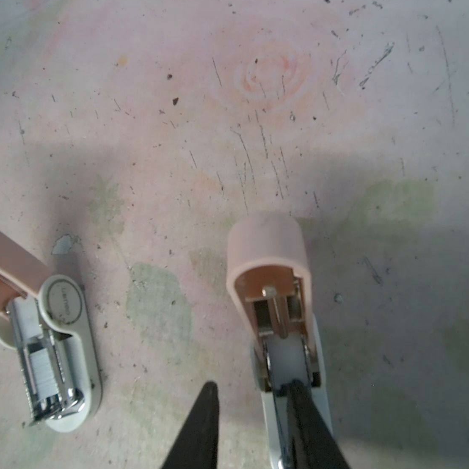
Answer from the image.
Q1. Sweeping across the image from its left edge, which of the lid at pixel [268, 239] or the staples at pixel [45, 365] would the gripper draw level with first?
A1. the staples

Q2. If the staples at pixel [45, 365] should be pushed away from the stapler at pixel [279, 327], do the fingers go on its right or left side in the camera image?
A2. right

Q3. Moving at the same steady speed straight from the camera, which could the gripper reach first, the stapler at pixel [279, 327] or the lid at pixel [268, 239]?
A3. the lid

Q4. If the photo were read like a map with north at the top, which of the lid at pixel [268, 239] or the stapler at pixel [279, 327] would be further south?
A4. the stapler

